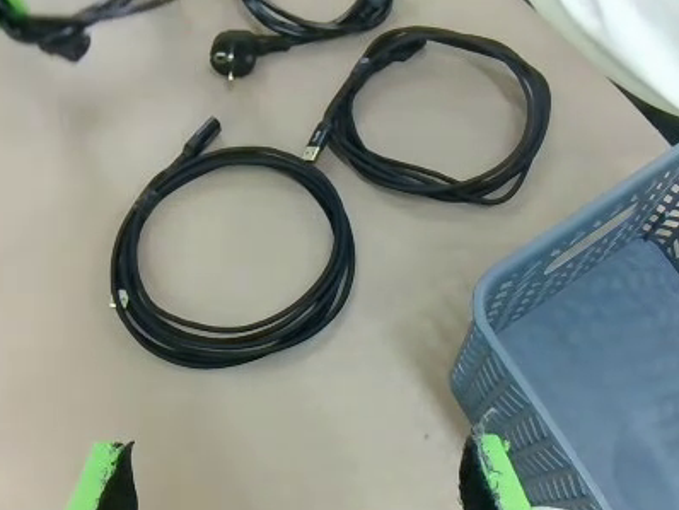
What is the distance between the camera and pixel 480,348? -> 30 centimetres
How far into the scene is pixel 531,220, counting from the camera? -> 44 centimetres
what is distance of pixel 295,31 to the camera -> 50 centimetres
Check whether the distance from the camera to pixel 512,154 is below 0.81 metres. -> Yes
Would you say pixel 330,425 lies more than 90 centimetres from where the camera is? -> No
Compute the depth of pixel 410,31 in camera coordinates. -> 49 centimetres
